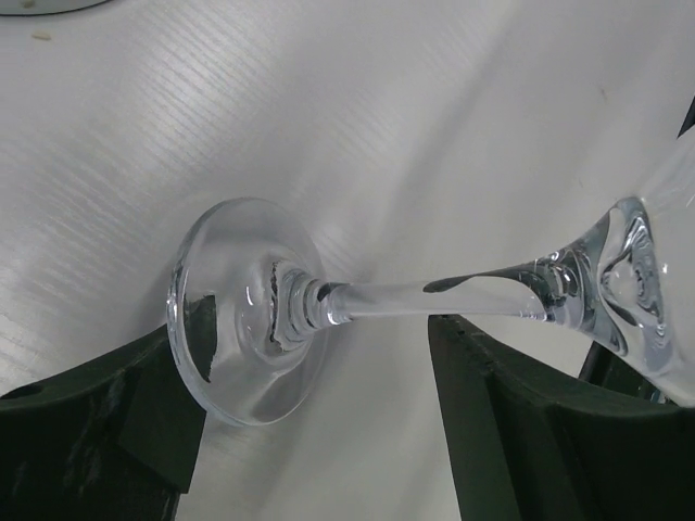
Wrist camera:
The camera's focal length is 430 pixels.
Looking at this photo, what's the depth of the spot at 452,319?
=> 13.4 cm
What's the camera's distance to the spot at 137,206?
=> 14.1 cm
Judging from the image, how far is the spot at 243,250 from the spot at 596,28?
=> 26.2 cm
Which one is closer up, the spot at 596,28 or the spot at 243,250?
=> the spot at 243,250
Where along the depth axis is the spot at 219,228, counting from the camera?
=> 14.4 cm
